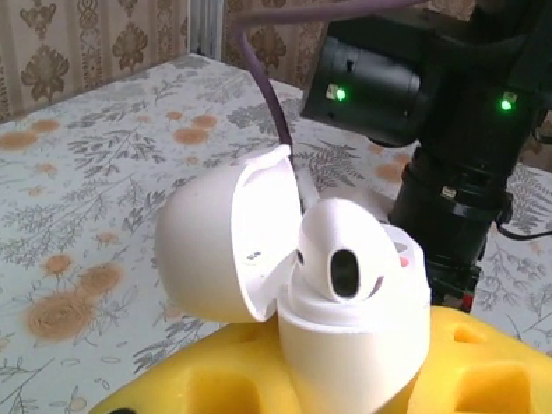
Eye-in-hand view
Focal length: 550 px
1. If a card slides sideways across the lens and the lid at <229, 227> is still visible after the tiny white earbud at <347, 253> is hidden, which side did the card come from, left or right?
Right
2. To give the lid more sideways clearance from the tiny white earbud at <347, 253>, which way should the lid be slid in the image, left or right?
Left
